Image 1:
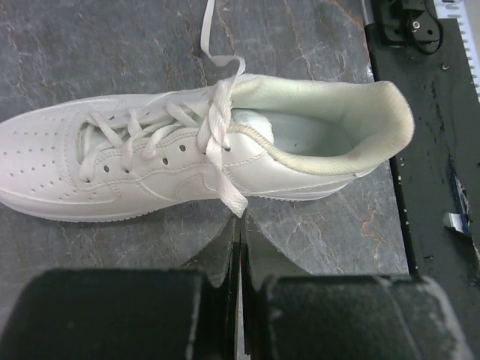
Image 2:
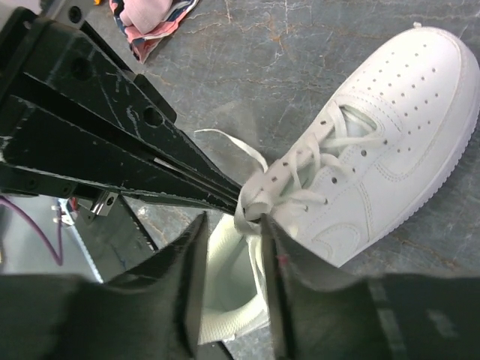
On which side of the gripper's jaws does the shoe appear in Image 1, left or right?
left
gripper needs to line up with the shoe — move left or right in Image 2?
right
